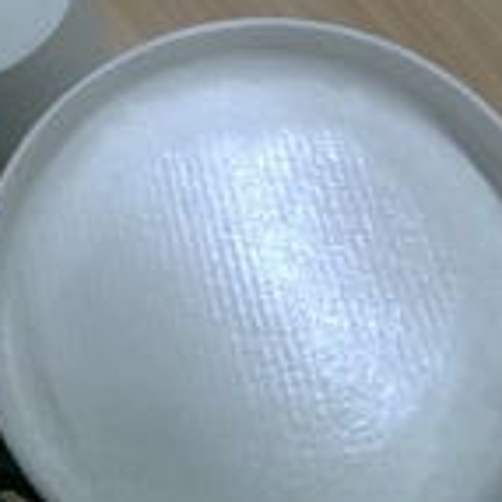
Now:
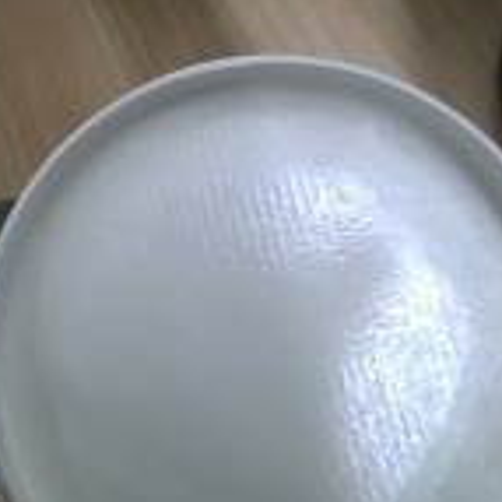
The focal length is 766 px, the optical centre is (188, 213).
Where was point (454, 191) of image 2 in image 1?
moved
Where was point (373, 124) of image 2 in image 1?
moved
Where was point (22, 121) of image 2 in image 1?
out of view
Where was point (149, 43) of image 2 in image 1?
out of view
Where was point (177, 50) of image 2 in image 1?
out of view
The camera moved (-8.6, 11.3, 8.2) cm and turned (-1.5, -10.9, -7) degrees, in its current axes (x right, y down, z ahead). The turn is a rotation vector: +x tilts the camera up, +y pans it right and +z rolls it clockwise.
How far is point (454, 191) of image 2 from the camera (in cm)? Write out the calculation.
In image 1: it moved, so can't triangulate
Depth by eye ≈ 7.7 cm
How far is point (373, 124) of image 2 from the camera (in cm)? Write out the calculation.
In image 1: it moved, so can't triangulate
Depth by eye ≈ 7.8 cm
